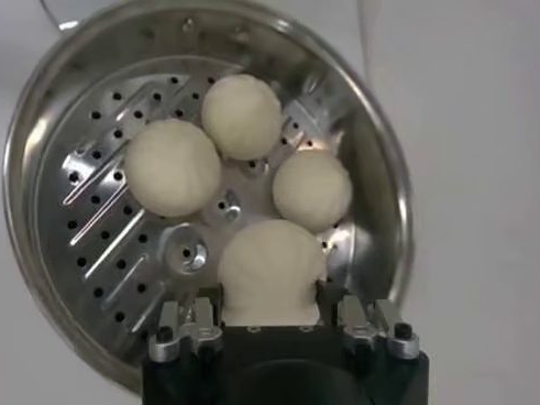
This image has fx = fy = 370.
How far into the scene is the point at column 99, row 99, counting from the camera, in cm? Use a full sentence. The point at column 99, row 99 lies at roughly 29 cm from the camera.
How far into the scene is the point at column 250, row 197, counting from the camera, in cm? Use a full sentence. The point at column 250, row 197 lies at roughly 33 cm from the camera.
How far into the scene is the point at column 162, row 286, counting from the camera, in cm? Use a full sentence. The point at column 162, row 286 lies at roughly 27 cm from the camera.
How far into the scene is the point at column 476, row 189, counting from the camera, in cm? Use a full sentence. The point at column 476, row 189 lies at roughly 47 cm from the camera.
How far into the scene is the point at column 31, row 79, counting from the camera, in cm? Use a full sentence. The point at column 31, row 79 lies at roughly 20 cm from the camera.
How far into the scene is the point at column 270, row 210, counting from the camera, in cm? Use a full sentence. The point at column 270, row 210 lies at roughly 33 cm from the camera.
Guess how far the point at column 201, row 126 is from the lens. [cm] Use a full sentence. The distance between the lens and the point at column 201, row 126 is 32 cm.
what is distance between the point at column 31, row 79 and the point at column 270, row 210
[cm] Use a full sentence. The point at column 31, row 79 and the point at column 270, row 210 sit about 20 cm from each other.
